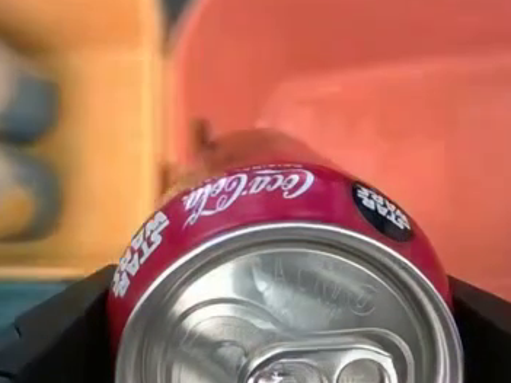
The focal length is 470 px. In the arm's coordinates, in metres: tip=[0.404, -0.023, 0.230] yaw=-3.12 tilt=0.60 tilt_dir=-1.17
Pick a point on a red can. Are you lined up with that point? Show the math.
Red can: pixel (283, 324)
Where the gripper would land, going straight down: (272, 292)
Gap right in the picture ~ 0.006 m
Gap up in the picture ~ -0.006 m
Picture right, in the arm's axes = (cos(yaw), sin(yaw)) = (cos(-3.12), sin(-3.12)) = (-1.000, -0.022)
Picture up, in the arm's axes = (-sin(yaw), cos(yaw)) = (0.022, -1.000)
Move = gap right * picture right + gap up * picture up = 0.006 * (-1.000, -0.022) + (-0.006) * (0.022, -1.000) = (-0.006, 0.006) m
Target = tip + move = (0.404, -0.023) + (-0.006, 0.006) = (0.398, -0.017) m
Length of the move = sqrt((-0.006)**2 + 0.006**2) = 0.008 m
Lined up (within 0.02 m)? 0.008 < 0.02, so yes
